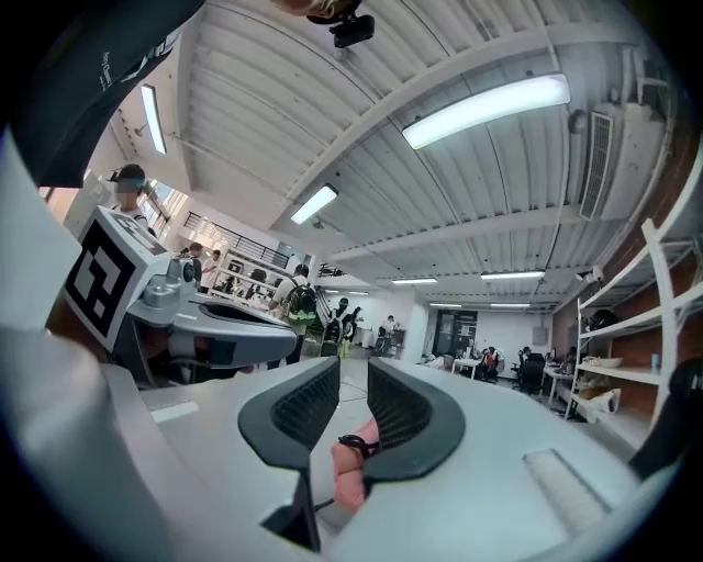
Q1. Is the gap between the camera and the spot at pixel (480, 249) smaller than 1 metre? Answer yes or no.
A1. no

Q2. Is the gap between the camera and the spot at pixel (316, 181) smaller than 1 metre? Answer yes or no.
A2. no

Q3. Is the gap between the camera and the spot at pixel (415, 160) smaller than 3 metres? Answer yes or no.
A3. yes

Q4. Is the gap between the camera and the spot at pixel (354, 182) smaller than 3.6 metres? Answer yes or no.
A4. yes

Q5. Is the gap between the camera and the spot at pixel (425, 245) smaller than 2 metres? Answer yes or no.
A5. no

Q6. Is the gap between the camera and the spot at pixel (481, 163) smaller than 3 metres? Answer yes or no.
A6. yes

